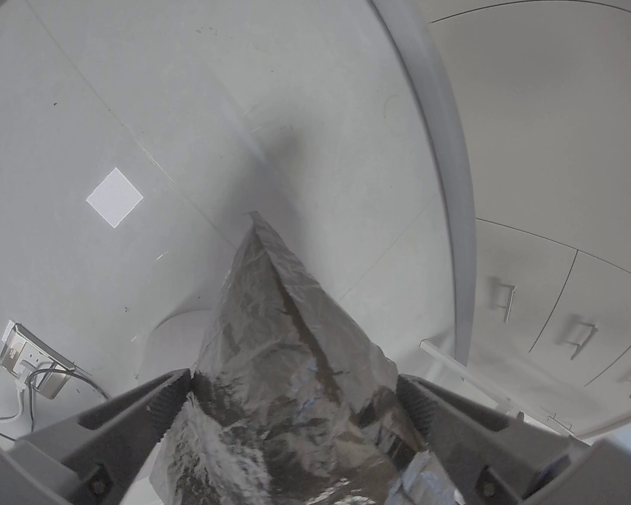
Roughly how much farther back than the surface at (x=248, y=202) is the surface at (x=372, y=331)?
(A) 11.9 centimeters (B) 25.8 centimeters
B

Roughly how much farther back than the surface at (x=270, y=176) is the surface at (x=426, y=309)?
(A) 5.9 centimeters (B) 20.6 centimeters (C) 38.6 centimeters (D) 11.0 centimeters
C

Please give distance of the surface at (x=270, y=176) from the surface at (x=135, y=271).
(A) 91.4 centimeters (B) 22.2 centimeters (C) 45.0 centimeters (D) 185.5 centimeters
B

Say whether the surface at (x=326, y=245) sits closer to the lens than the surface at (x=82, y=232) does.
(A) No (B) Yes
A

